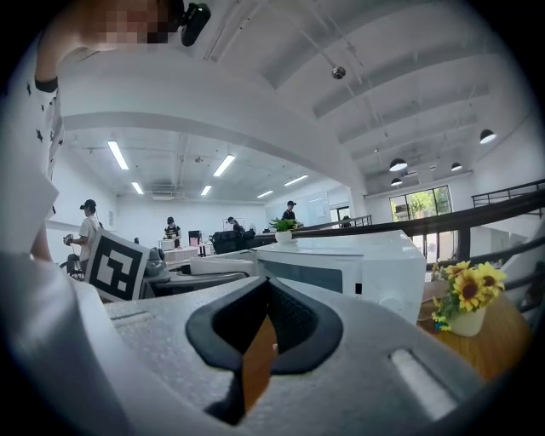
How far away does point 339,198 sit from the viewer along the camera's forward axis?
15.397 feet

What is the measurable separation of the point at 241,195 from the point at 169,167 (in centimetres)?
310.3

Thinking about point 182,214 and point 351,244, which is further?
point 182,214

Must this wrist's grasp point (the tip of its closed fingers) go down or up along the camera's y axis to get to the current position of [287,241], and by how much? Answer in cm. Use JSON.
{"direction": "down", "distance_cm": 4.2}

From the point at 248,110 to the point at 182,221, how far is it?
17.421 ft

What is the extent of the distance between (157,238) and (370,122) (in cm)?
860.7

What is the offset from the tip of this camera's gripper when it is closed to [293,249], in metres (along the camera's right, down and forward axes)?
(0.070, 0.040, 0.245)

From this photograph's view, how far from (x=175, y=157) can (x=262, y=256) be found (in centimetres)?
444.1

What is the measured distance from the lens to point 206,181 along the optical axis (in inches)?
196.29

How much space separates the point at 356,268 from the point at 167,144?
4.27 meters

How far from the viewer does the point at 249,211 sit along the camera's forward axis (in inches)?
226.55

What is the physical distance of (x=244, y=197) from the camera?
5711 mm

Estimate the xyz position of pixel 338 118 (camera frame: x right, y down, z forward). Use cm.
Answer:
(179.2, -258.3, 269.4)

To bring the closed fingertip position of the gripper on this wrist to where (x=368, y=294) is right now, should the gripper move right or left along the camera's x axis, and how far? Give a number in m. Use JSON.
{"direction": "right", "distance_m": 0.165}

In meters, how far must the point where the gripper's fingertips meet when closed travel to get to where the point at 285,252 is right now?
0.23

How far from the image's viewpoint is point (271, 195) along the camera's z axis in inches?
224.87

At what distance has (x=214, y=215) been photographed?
5.51 metres

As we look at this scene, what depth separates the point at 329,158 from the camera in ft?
9.22

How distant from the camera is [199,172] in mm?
4323

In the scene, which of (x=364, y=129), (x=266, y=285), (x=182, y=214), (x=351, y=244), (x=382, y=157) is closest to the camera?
(x=266, y=285)

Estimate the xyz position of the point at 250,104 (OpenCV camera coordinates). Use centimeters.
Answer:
(-28.7, -159.5, 148.0)

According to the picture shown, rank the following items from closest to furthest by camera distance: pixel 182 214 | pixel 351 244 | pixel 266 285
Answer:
pixel 266 285
pixel 351 244
pixel 182 214

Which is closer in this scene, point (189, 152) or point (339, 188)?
point (189, 152)

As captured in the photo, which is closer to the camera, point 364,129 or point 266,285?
point 266,285

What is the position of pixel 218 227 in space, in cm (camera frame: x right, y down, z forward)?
(-234.5, 52.8, 548.0)

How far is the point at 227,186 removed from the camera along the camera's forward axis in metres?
5.41

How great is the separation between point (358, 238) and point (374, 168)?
244.62 inches
